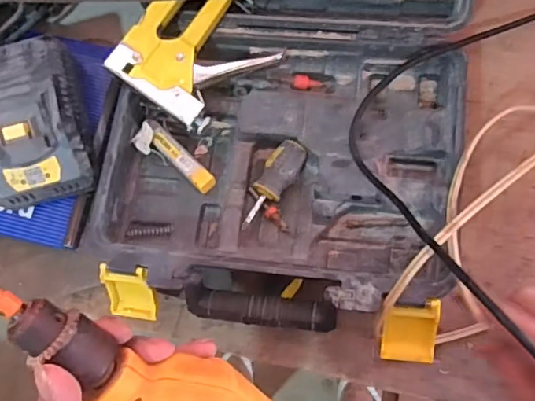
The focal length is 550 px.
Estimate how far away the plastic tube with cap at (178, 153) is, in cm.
55.5
